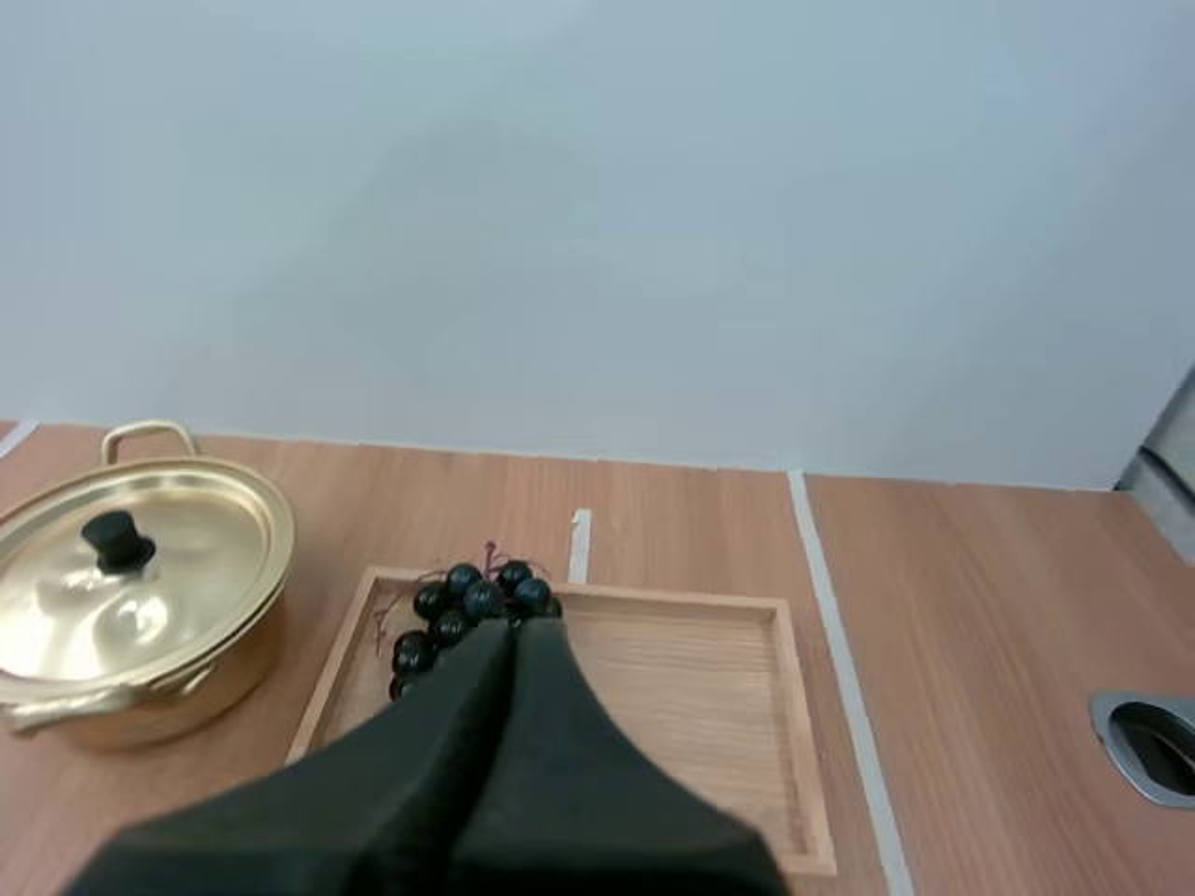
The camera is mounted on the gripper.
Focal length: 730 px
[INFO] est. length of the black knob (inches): 1.3
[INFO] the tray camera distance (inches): 15.9
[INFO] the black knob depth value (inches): 14.0
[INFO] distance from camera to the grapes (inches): 14.8
